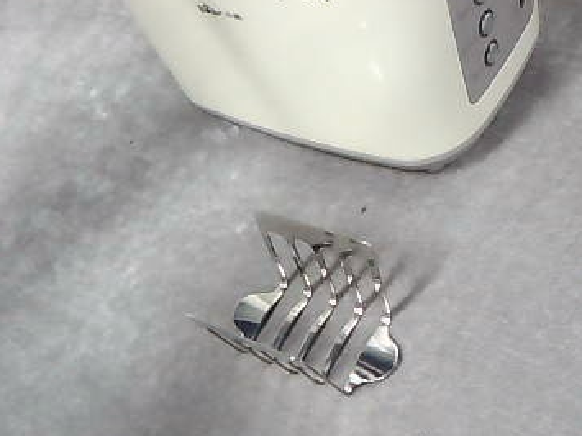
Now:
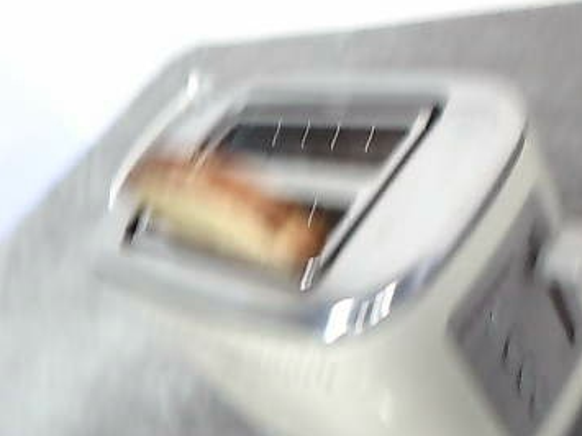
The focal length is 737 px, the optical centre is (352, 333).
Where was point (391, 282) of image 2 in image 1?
out of view
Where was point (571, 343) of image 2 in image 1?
[520, 7]
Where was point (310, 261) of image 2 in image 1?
out of view
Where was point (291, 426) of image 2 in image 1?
[252, 97]
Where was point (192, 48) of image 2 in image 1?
out of view
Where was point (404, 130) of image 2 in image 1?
out of view
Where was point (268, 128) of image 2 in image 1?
out of view
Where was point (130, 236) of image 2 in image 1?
out of view
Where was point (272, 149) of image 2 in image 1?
out of view
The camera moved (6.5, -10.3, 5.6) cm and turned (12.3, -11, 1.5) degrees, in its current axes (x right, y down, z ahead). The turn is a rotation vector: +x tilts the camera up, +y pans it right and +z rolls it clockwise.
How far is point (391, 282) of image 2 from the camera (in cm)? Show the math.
Match in image 1: out of view, so can't triangulate
Depth by eye ≈ 28.9 cm
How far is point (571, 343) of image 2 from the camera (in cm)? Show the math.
Match in image 1: (520, 7)
Lens distortion: small
With the camera's turn undone = (520, 7) rotated by (-12.3, 11, -1.5) degrees = (653, 163)
Disparity in y = 163 - 343 = -180 px
Pixels from centre = 163 - 333 = -170 px
Depth = (focal length × move down - pixels from centre × move ahead) / disparity = (737 × (-10.3) - (-170) × 5.6) / (-180) = (-7591.1 - (-952)) / (-180) = -6639.1 / (-180) = 36.9 cm
